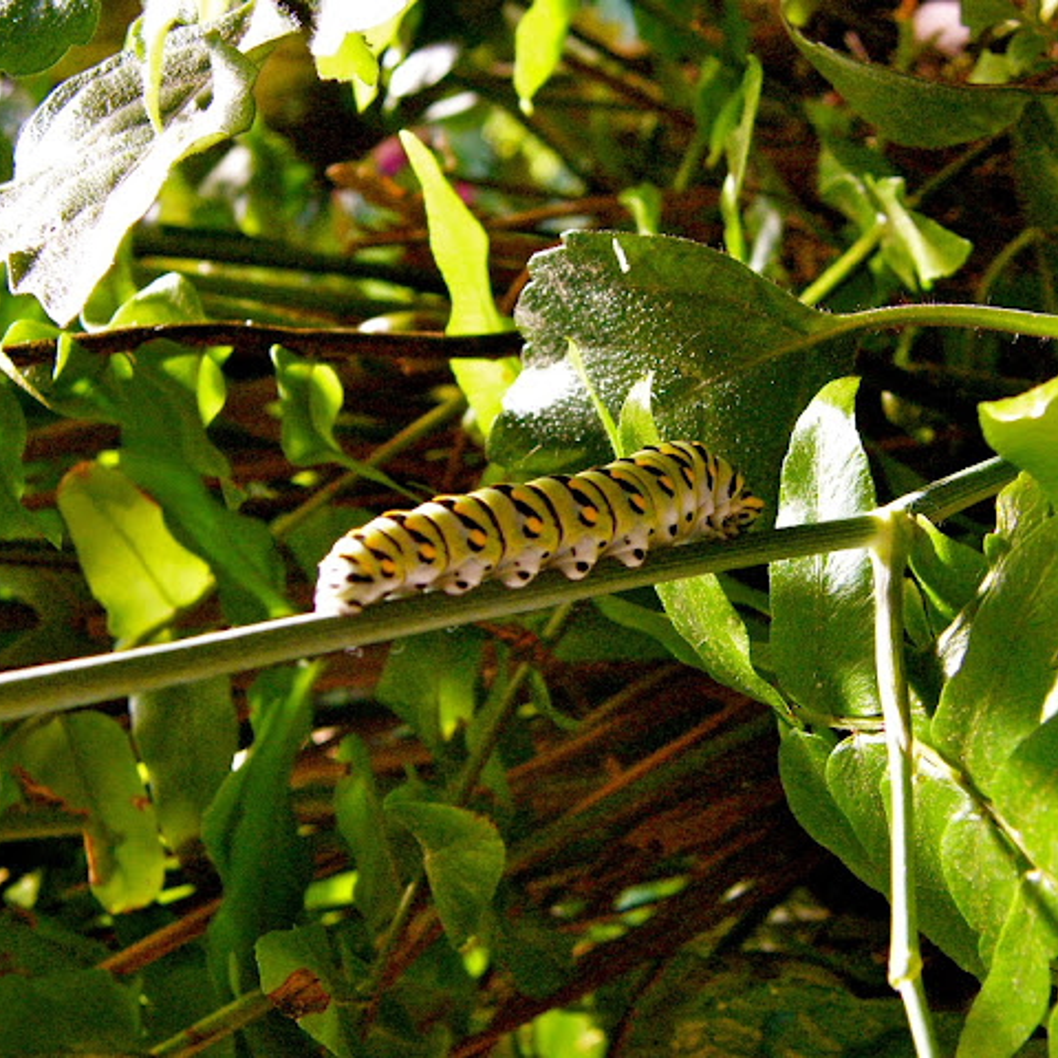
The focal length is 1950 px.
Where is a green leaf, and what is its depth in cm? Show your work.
Location: (666, 338)
Edges: (525, 347), (847, 360)
Size in pixels = sqrt((847 - 525)^2 + (360 - 347)^2) = 322 px
True size: about 3.4 cm
Distance from the camera = focal length * true size / size in pixels = 1950 * 3.4 / 322 = 20.6 cm
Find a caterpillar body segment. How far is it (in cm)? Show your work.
Location: (541, 530)
Edges: (320, 574), (743, 486)
Size in pixels = sqrt((743 - 320)^2 + (574 - 486)^2) = 432 px
True size: about 4.0 cm
Distance from the camera = focal length * true size / size in pixels = 1950 * 4.0 / 432 = 18.1 cm
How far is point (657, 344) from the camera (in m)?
0.201
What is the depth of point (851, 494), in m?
0.175
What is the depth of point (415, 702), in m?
0.228
